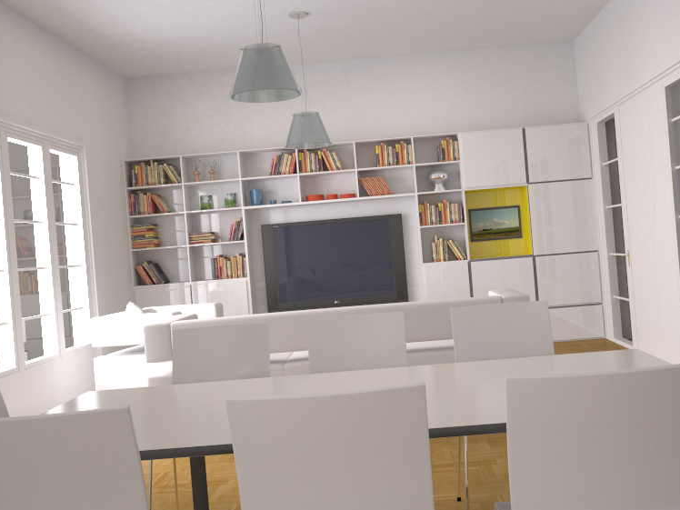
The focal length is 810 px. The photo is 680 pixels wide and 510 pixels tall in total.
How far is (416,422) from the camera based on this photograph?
6.27 ft

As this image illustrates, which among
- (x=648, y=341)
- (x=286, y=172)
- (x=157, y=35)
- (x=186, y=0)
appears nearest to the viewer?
(x=186, y=0)

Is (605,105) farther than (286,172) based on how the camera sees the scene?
No

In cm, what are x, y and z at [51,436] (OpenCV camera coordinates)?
(-67, 42, 193)

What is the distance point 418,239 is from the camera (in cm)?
923

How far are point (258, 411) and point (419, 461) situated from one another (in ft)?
1.33

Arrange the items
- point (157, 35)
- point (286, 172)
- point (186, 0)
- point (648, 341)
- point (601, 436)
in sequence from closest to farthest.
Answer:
point (601, 436), point (186, 0), point (648, 341), point (157, 35), point (286, 172)

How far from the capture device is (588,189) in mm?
9053

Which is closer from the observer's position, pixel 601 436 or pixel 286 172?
pixel 601 436

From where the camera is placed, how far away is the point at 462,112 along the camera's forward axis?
9.53m

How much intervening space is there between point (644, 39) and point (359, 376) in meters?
5.01

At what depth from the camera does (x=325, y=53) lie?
9.19m

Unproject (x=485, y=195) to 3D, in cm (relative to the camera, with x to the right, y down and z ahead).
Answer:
(171, -71, 944)

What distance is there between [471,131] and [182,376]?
6.39 m

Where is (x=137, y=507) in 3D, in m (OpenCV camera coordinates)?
(-0.49, 0.62, 2.01)

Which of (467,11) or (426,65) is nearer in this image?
(467,11)

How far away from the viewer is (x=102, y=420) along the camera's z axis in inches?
75.9

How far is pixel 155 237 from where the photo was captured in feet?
31.3

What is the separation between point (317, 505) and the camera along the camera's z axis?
1.96 metres

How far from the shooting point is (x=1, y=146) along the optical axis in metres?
6.52

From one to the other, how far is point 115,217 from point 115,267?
0.56 metres

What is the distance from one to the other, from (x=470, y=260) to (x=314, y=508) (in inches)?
291

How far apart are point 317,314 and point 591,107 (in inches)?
196
